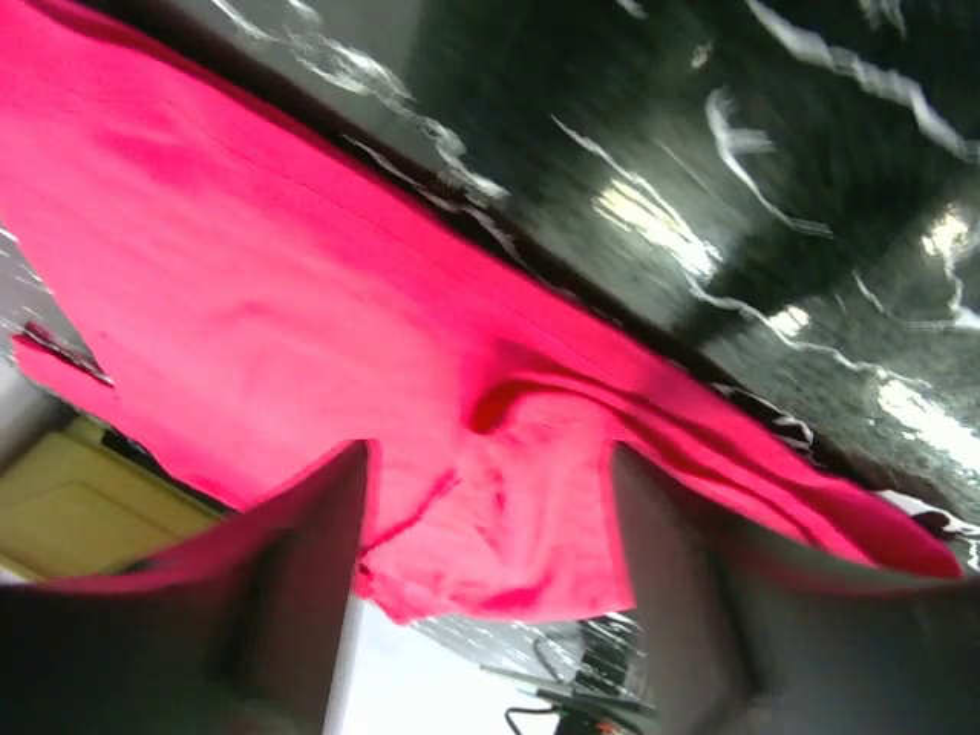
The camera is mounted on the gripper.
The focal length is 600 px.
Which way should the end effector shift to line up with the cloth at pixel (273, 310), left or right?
left
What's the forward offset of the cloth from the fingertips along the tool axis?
71 millimeters
